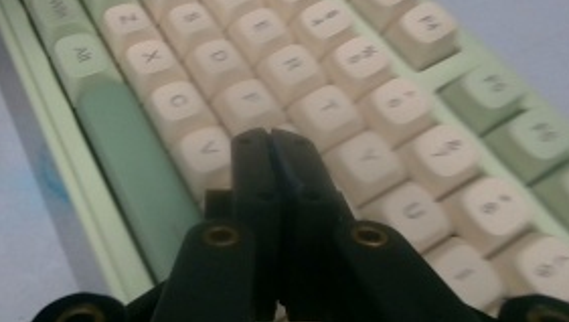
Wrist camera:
I'd like the distance from the camera to pixel 440,314. I need it in cm. Digits only.
5.9
Distance of pixel 541,49 from the lens? I need it in cm. Digits only.
20.7
What depth does the camera see pixel 507,242 at? I need it in cm. Digits only.
11.7
What's the camera depth reading for pixel 69,272? I need it in cm. Digits only.
12.5
10 centimetres — is pixel 563,33 closer than that to the camera?
Nope
Which one is closer up, pixel 5,156 or pixel 314,189?
pixel 314,189
Give an estimate of the distance between pixel 69,272 and pixel 5,156. I need it in cm. Digits only.
4.9
What distance is there between pixel 314,189 and pixel 507,242? I need it in cm. Digits only.
6.4
